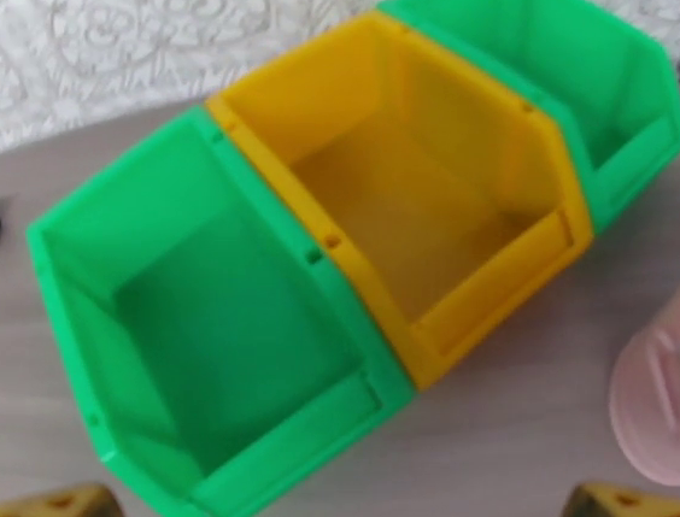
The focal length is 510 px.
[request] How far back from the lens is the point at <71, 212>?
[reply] It's roughly 238 mm from the lens.
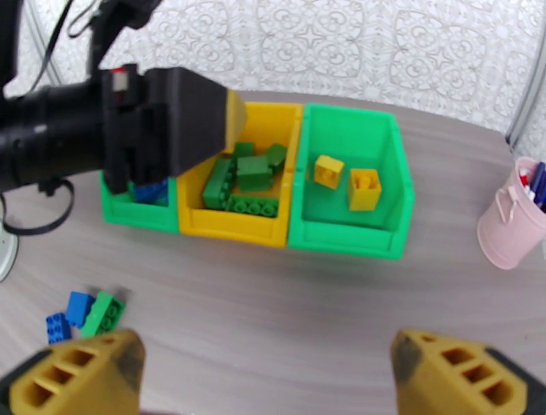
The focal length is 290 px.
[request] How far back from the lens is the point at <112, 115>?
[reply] It's roughly 109 mm from the lens.
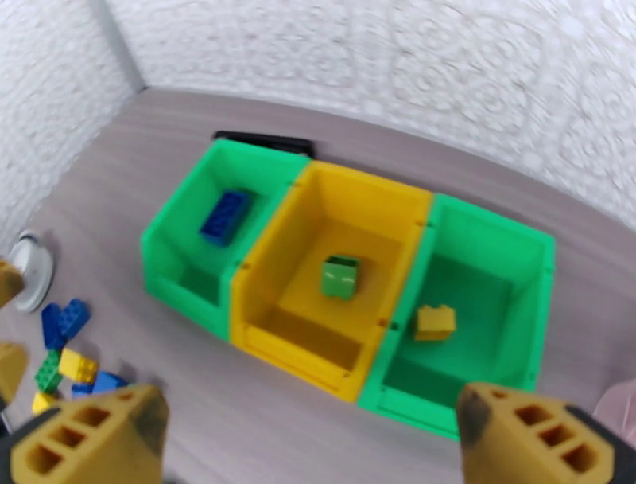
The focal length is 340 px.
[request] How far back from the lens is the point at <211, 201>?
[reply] It's roughly 365 mm from the lens.
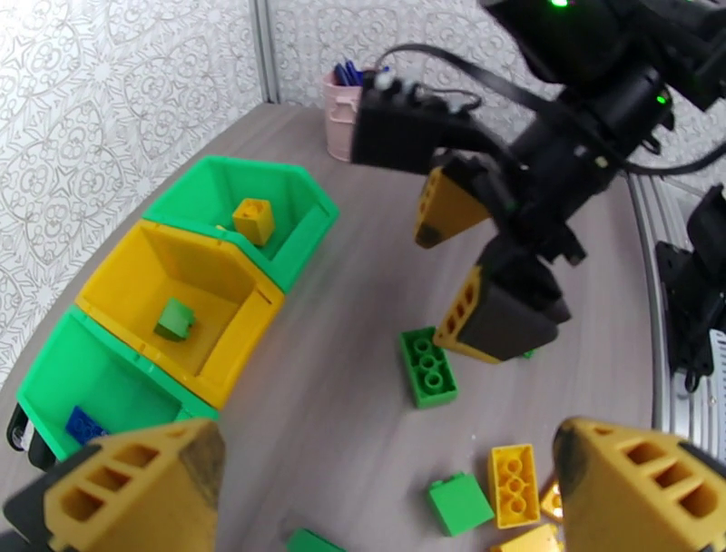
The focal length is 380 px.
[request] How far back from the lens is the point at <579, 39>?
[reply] It's roughly 125 mm from the lens.
